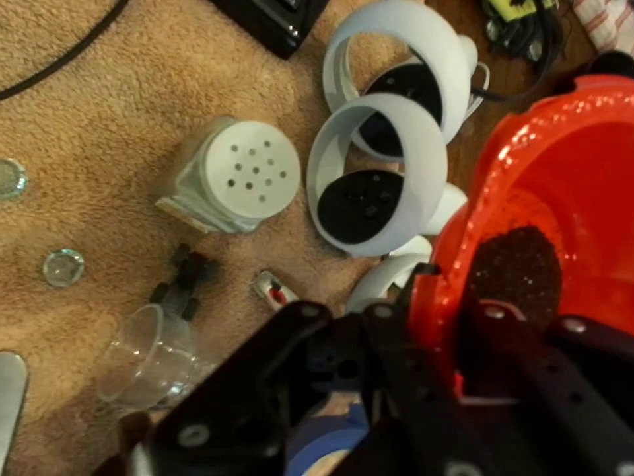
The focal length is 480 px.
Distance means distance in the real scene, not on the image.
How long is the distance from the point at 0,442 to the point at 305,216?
19.7 cm

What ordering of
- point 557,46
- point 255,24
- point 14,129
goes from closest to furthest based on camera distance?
point 14,129, point 255,24, point 557,46

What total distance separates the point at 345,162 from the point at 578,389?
0.25 metres

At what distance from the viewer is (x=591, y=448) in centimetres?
7.1

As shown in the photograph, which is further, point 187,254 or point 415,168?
point 187,254

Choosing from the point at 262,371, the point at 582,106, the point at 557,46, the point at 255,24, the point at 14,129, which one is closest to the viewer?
the point at 262,371

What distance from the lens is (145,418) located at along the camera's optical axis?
0.739ft

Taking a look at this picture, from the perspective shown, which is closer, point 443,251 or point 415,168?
point 443,251

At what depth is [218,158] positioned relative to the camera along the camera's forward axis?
18.6cm

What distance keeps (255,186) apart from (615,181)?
135 millimetres

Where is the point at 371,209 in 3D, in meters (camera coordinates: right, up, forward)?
(0.033, 0.017, 0.295)

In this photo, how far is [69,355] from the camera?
0.839ft

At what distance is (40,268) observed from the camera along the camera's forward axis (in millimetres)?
249

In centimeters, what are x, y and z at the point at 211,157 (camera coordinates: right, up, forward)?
(-4.0, 3.0, 18.5)

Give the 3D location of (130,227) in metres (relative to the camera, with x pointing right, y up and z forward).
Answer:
(-0.100, 0.006, 0.267)

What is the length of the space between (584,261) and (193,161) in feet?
0.54

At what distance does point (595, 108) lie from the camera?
140 millimetres

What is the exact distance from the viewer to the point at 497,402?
9.2 centimetres

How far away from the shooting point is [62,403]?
25.5 cm

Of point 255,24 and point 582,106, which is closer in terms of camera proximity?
point 582,106

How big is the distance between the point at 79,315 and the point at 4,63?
0.418 ft

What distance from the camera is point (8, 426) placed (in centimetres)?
24.3

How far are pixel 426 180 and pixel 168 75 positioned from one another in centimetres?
15.3
